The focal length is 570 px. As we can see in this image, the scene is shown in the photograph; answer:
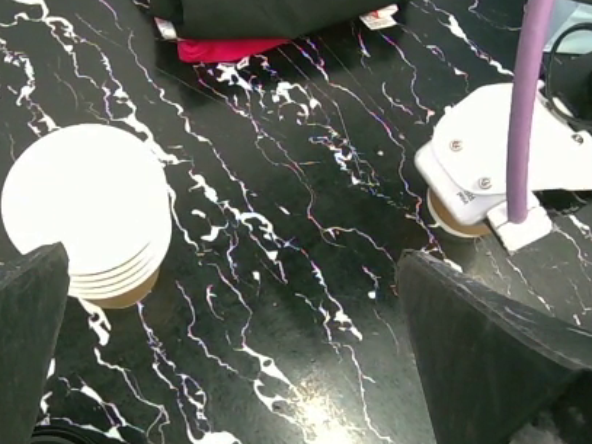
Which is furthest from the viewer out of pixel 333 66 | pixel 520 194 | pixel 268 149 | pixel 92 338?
pixel 333 66

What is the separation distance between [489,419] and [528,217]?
131mm

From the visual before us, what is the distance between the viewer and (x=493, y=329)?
0.327ft

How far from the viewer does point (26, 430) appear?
118 mm

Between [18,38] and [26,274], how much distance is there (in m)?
0.456

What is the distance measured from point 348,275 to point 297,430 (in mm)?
121

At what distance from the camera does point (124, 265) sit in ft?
0.967

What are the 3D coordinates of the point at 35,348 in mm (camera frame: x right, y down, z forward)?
(-57, 28, 121)

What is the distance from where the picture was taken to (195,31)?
451 mm

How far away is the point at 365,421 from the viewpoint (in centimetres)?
41.6

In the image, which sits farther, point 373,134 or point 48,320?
point 373,134

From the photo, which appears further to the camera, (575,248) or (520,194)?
(575,248)

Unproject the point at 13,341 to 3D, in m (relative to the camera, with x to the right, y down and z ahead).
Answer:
(-0.056, 0.024, 0.109)

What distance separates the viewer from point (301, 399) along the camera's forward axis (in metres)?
0.414

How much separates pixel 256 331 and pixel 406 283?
0.289 metres

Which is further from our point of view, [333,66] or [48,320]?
[333,66]

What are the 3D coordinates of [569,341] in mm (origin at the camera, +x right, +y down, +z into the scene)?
(42, 18, 93)

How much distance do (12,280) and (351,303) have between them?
355mm

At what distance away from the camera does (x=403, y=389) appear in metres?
0.429

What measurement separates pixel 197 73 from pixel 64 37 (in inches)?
5.02

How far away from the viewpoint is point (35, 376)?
0.400 ft

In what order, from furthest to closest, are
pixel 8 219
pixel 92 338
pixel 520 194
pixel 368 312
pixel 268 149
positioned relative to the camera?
pixel 268 149 > pixel 368 312 > pixel 92 338 > pixel 8 219 > pixel 520 194

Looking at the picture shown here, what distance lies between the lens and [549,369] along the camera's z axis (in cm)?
8.3
